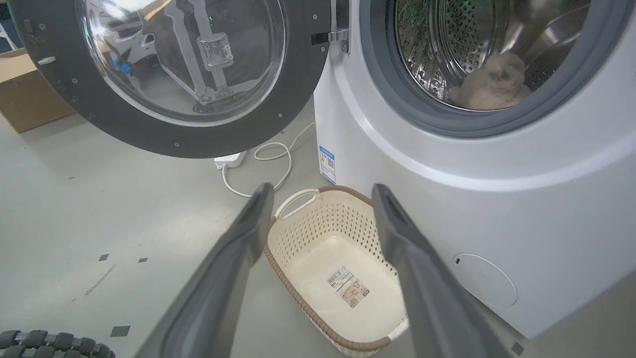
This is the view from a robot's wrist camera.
Where along the depth axis is the surface at (x=313, y=223), counting from the camera, in meters?
Answer: 0.587 m
Order the surface at (x=248, y=144) and the surface at (x=54, y=182) by distance to the camera: which is closest?
Answer: the surface at (x=248, y=144)
In terms of distance to the camera, which is greater: the surface at (x=512, y=44) or the surface at (x=100, y=216)?
Answer: the surface at (x=100, y=216)
What's the length of the vector from the surface at (x=100, y=216) to the surface at (x=136, y=276), in meters?
Answer: 0.326 m
Depth reading at the surface at (x=136, y=276), in meters?
Answer: 0.589 m
Looking at this photo, what's the depth of the surface at (x=323, y=39), in meters?
Answer: 0.453 m
From the surface at (x=248, y=144), how far is the surface at (x=323, y=39), in meters?
Answer: 0.254 m
